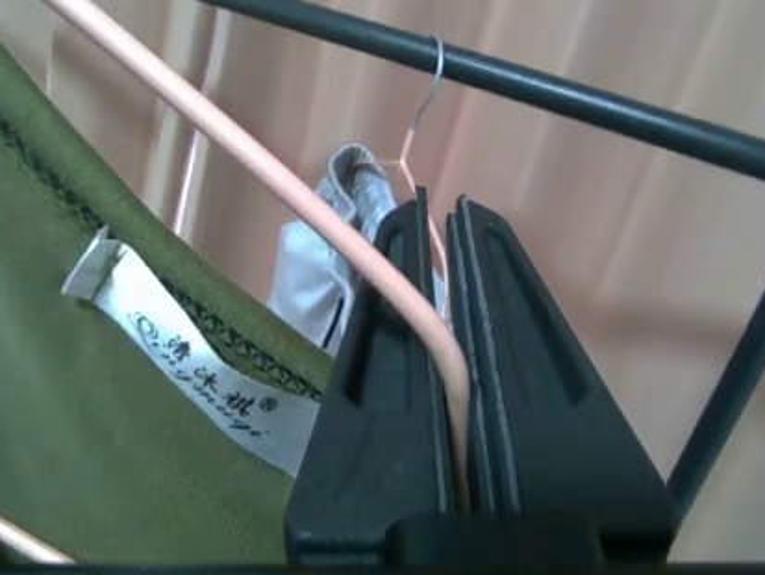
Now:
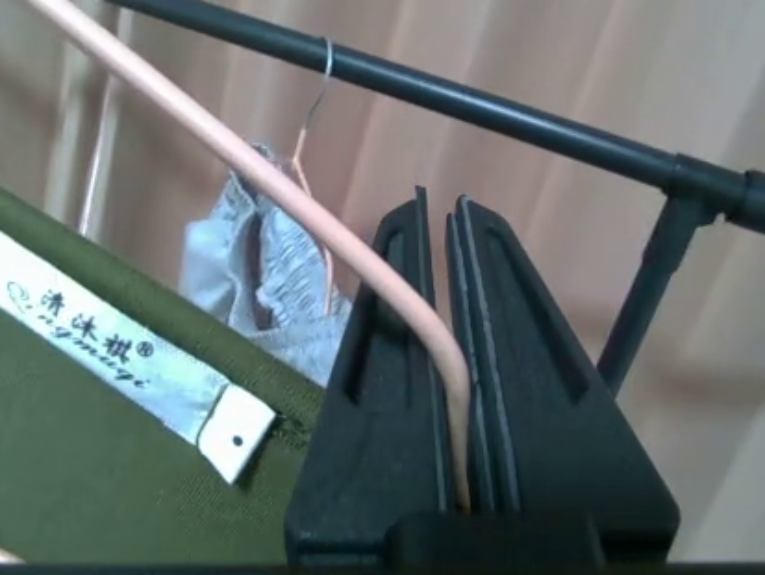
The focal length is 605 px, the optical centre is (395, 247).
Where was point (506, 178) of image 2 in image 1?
[605, 180]
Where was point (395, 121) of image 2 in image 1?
[487, 121]
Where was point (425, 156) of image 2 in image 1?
[520, 159]
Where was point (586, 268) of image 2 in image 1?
[690, 274]
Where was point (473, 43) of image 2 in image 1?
[571, 39]
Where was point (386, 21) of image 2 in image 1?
[480, 19]
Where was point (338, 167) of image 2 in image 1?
[428, 169]
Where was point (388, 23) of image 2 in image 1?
[482, 21]
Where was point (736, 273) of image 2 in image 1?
out of view
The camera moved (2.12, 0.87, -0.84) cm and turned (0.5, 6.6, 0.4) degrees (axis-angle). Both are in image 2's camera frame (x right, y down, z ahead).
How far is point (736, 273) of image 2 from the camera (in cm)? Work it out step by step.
Match in image 1: out of view, so can't triangulate
Estimated depth: about 57.9 cm
